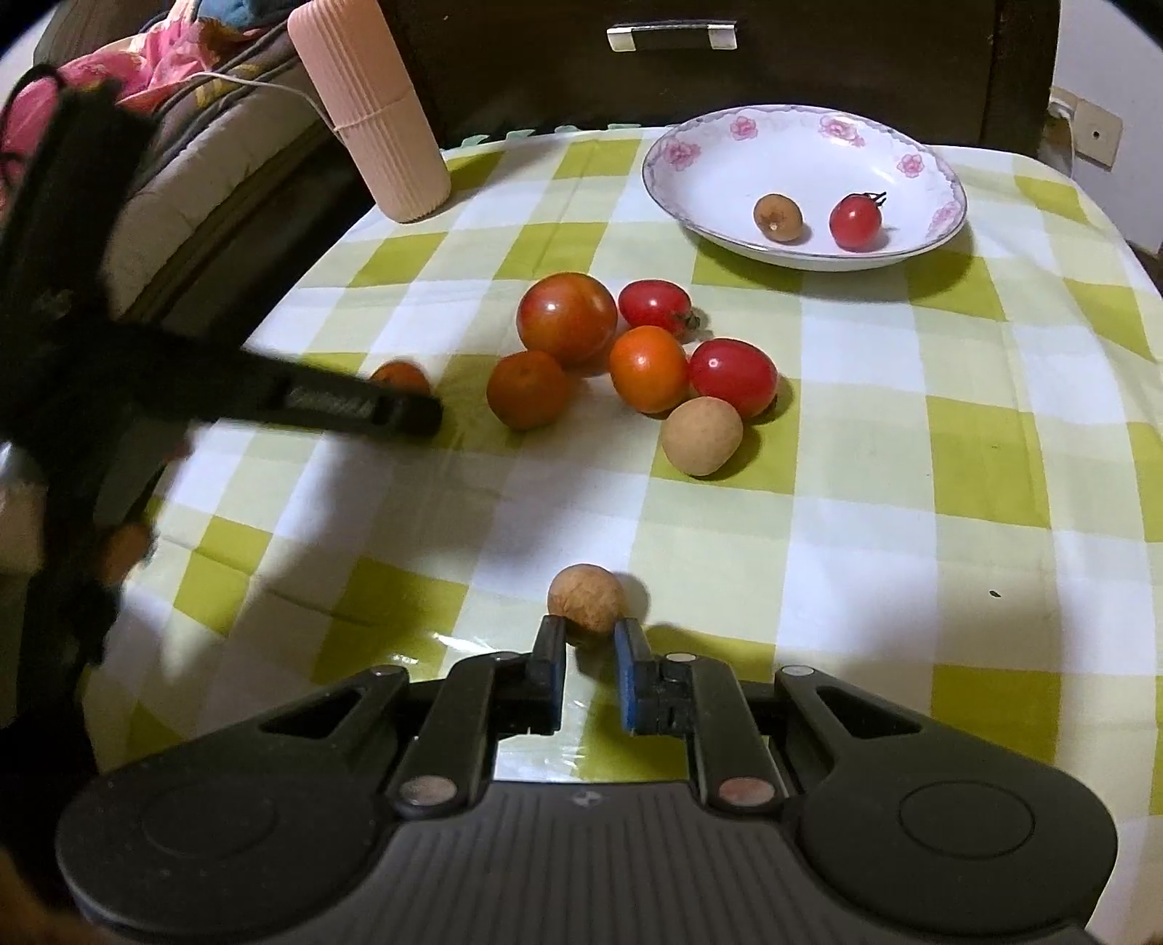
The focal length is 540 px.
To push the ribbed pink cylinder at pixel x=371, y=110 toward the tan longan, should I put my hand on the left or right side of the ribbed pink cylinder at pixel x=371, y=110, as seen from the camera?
left
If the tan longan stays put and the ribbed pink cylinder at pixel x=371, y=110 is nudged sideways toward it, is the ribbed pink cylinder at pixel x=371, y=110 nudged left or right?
right
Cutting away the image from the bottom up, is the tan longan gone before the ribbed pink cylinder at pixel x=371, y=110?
yes
